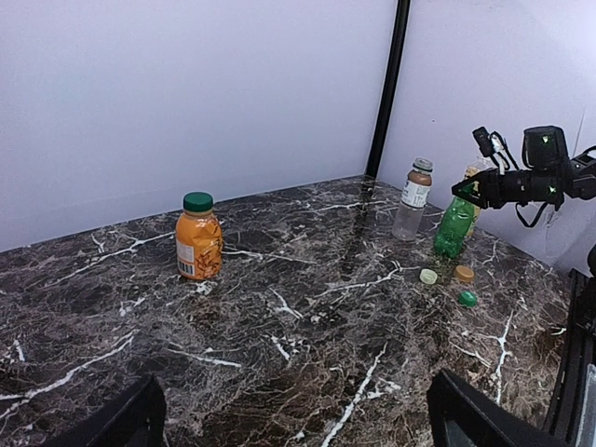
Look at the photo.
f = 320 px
Input: Moving the orange bottle at (199, 242) which way, left or right, would make it less off-centre in the picture?
Output: right
Input: If a sideways scanning beam hits the orange bottle at (199, 242) after the green bottle at (458, 218), is it travelling toward the left or right?
Output: left
Input: Suppose the cap at (197, 202) is dragged straight away from the green bottle at (458, 218). Which way does it move in the camera's view, right or left?
Output: left
Input: Cutting the print down the middle and keeping only the right piece, would you still have most of the cap at (197, 202)?
Output: no
